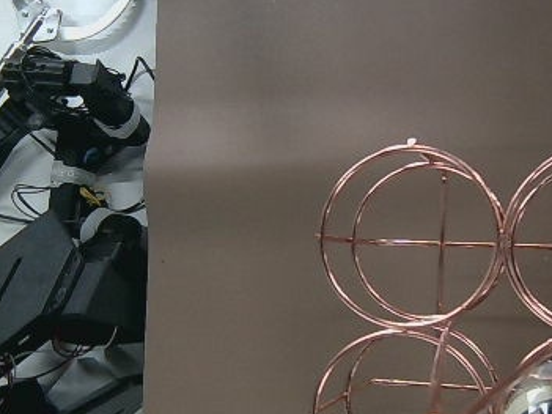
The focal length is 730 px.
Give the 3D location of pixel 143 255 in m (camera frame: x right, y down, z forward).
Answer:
(-0.119, 0.045, 0.684)

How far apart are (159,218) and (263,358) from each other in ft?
0.471

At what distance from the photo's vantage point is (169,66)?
622mm

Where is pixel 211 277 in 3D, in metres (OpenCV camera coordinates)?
(-0.051, 0.056, 0.588)

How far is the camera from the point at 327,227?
0.556 metres

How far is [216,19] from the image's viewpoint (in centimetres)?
61.0

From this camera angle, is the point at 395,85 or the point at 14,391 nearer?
the point at 395,85

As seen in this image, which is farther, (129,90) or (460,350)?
(129,90)

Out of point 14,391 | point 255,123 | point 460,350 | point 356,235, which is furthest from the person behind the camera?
point 14,391

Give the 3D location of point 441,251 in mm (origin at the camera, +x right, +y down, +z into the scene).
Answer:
(119, 32, 520)

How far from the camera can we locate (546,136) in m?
0.502

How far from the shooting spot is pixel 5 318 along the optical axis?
60.1 cm

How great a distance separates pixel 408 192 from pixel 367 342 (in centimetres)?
11.5

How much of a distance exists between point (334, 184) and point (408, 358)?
0.142 m

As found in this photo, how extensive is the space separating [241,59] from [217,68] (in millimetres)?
21

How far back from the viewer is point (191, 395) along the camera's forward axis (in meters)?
0.584

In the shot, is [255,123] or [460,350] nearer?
[460,350]

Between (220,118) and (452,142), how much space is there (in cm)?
18.7

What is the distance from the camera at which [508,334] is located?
49.7cm

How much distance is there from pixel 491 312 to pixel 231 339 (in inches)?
7.97

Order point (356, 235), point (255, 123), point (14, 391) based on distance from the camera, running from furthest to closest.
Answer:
point (14, 391) > point (255, 123) > point (356, 235)

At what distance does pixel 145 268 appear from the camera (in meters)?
0.662

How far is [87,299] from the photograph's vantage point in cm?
59.1
